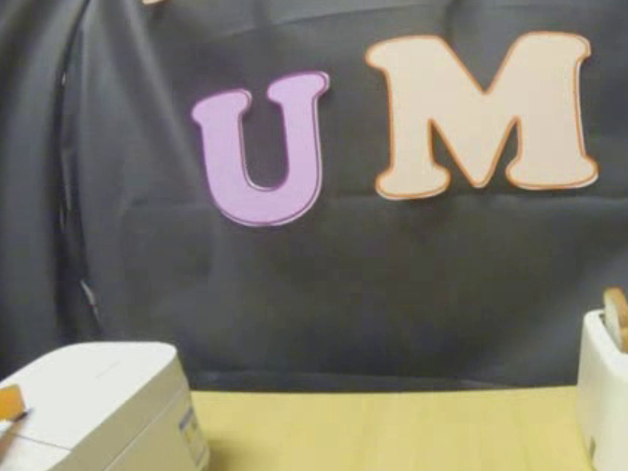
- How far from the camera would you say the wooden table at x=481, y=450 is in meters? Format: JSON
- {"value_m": 0.485}
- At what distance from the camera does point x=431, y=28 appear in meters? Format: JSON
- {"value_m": 0.667}
